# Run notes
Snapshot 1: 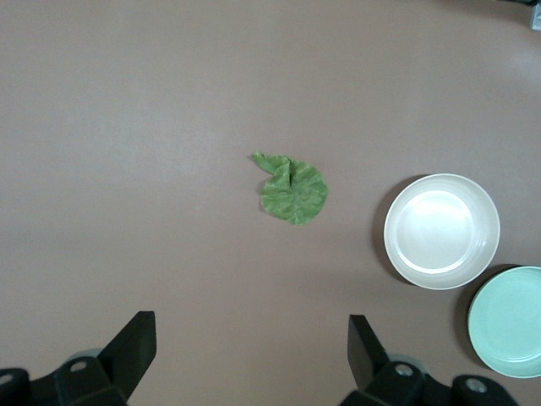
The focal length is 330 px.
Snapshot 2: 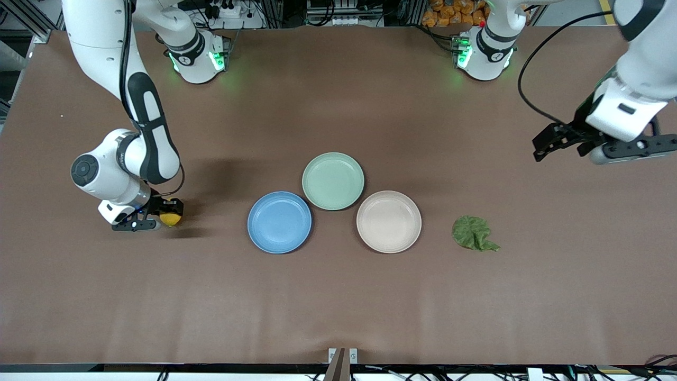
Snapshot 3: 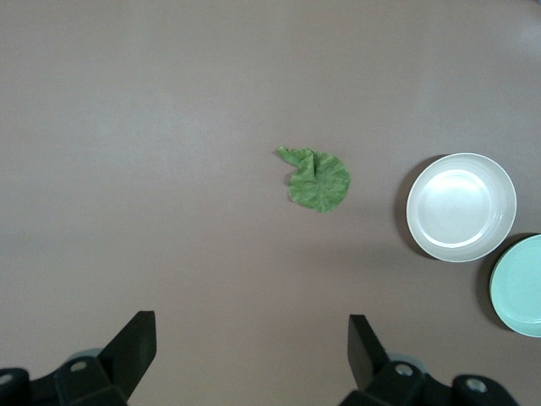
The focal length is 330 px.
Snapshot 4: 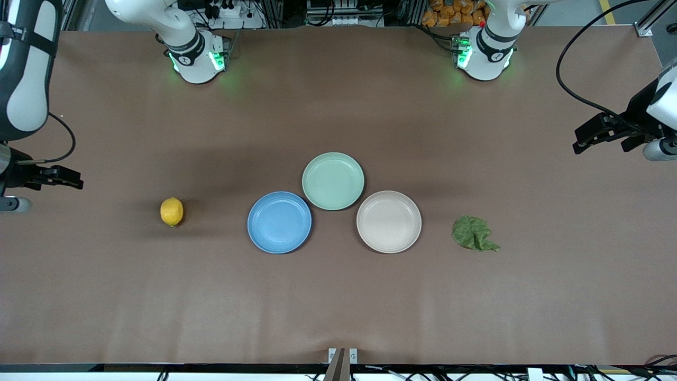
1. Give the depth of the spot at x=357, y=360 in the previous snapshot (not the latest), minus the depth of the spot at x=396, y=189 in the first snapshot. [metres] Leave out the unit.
-0.434
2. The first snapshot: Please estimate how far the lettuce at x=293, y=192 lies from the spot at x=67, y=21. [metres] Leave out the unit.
0.474
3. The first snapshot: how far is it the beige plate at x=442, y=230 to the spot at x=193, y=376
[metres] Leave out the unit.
0.512
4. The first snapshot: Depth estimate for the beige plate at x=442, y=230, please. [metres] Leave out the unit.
0.568
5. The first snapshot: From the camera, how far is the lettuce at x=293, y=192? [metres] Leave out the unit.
0.558
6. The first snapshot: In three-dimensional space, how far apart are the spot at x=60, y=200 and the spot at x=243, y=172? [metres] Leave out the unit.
0.320
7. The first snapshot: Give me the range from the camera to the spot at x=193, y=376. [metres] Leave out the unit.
0.584
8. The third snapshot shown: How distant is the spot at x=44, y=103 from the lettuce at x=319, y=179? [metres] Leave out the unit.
0.512
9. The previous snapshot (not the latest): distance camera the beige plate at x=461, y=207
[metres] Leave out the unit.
0.600
